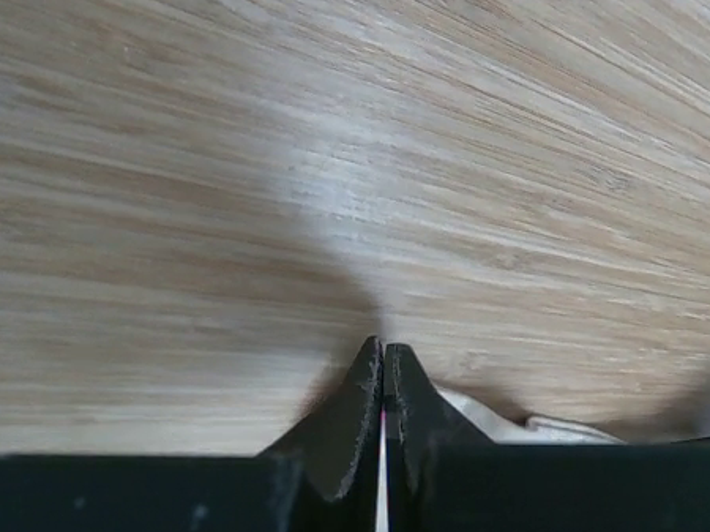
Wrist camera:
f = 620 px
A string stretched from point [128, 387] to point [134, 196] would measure 4.3 centimetres.
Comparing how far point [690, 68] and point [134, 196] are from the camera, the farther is point [690, 68].
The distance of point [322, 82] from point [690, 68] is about 10.0 centimetres.
